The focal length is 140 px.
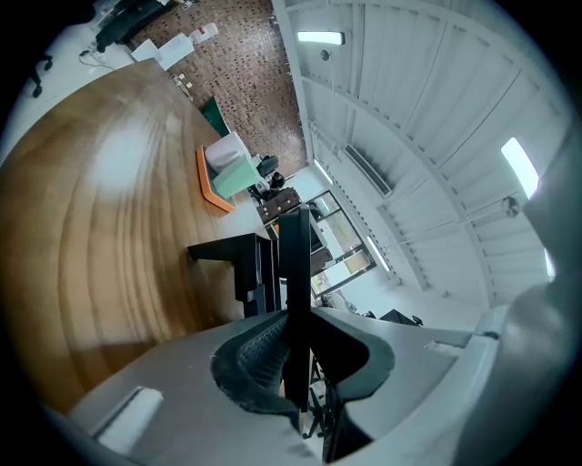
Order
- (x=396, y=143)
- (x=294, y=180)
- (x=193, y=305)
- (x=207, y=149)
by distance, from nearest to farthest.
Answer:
(x=193, y=305) < (x=207, y=149) < (x=396, y=143) < (x=294, y=180)

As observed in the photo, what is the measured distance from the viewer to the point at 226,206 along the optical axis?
27.1 cm

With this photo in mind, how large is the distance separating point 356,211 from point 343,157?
1.929 meters

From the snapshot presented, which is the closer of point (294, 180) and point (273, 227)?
point (273, 227)

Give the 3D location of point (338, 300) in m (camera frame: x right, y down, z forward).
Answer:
(0.749, 1.095, 2.060)

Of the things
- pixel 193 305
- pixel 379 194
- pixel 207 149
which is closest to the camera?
pixel 193 305

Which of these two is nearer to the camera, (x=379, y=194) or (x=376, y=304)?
(x=379, y=194)

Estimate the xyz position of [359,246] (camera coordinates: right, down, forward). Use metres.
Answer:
(2.136, 0.391, 4.140)

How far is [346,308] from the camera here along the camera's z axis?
1.930m

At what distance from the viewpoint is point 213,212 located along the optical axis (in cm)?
23.1

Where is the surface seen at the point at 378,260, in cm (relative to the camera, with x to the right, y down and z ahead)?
(266.9, 83.3, 383.6)

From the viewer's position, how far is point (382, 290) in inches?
140.34

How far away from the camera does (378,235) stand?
3595 mm

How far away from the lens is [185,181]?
0.604 feet

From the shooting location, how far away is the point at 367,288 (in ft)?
12.494

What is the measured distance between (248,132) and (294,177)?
2224 millimetres

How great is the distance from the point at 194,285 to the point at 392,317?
2.705m

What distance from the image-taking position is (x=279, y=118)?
9.615 feet

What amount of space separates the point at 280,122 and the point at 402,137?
2.986m

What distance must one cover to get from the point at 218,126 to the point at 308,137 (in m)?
2.735

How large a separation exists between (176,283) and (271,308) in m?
0.104

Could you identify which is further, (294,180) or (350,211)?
(294,180)

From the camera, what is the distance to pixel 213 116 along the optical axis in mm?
1855
